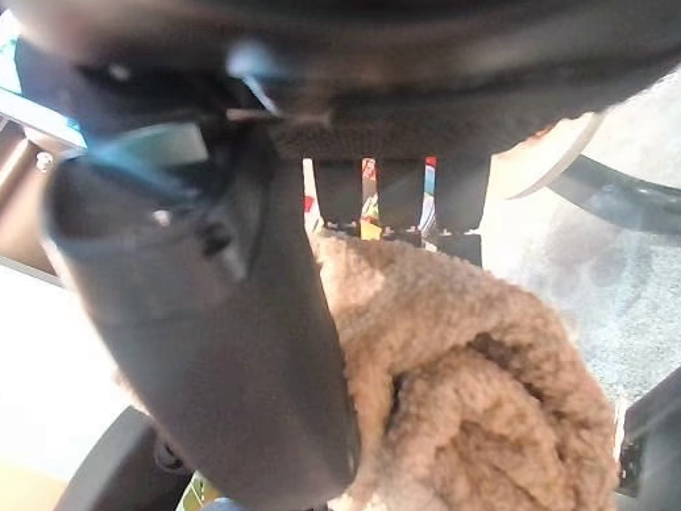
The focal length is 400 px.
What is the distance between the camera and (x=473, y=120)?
55 millimetres

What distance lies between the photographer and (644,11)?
43 millimetres

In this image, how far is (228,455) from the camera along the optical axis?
0.223 ft

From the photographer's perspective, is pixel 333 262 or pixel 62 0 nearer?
pixel 62 0

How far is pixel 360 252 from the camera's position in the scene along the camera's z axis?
92mm

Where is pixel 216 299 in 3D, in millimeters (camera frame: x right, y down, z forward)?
(-17, 6, 55)

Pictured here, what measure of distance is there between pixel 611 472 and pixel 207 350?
7.9 centimetres

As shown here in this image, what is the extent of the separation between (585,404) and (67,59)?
0.320 ft

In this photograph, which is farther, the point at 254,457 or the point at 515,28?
the point at 254,457

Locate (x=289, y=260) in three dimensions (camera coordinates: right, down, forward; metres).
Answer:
(-0.008, 0.001, 0.061)

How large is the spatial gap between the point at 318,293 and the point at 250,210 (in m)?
0.022

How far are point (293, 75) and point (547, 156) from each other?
0.409 meters

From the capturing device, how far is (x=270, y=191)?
58 mm

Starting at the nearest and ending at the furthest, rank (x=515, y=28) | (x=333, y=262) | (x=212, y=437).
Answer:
(x=515, y=28)
(x=212, y=437)
(x=333, y=262)

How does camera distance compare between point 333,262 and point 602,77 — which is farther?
point 333,262

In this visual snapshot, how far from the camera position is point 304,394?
0.067 metres

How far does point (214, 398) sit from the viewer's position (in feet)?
0.205

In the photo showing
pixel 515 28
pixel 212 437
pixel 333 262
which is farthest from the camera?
pixel 333 262

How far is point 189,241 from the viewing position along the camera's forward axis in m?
0.051

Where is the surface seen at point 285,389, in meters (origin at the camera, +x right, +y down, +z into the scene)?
(-0.009, 0.022, 0.064)

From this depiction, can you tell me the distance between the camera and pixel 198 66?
51 mm
